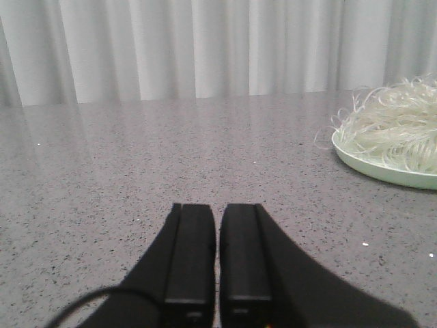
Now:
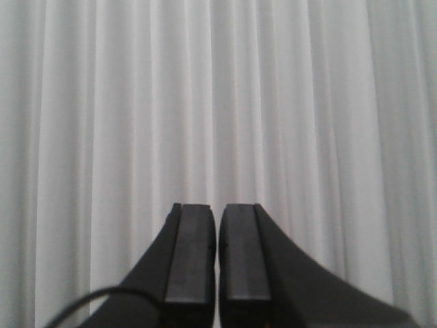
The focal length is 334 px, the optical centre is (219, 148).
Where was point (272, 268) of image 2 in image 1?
on the gripper
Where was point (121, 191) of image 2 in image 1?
out of view
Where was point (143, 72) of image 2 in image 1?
out of view
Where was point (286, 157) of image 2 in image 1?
out of view
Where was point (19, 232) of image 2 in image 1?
out of view
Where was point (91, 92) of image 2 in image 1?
out of view
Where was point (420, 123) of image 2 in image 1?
out of view
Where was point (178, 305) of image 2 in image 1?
on the gripper
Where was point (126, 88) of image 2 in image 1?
out of view
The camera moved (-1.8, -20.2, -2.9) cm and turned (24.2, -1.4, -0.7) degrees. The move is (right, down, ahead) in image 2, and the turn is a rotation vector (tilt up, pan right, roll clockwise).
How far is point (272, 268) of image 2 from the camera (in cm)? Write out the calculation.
Match in image 1: it moves with the camera, so can't triangulate
Depth ≈ 7.9 cm
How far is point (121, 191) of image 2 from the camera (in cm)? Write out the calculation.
Match in image 1: out of view, so can't triangulate
Depth ≈ 82.3 cm
